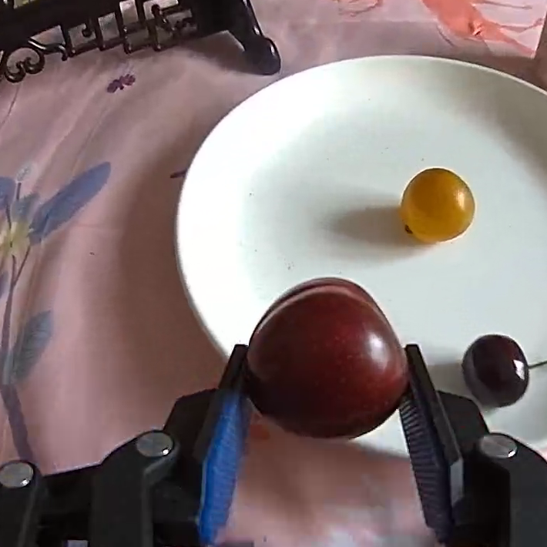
**Question:** Find which of the small yellow fruit at (x=437, y=203) and the dark red plum at (x=328, y=360) lies farther from the camera.
**Answer:** small yellow fruit

**Question:** narrower than 2 cm, the small yellow fruit at (x=437, y=203)?
**Answer:** No

**Question:** Which is the more faraway one, the dark cherry at (x=495, y=369) or the white plate at (x=293, y=148)?
**Answer:** white plate

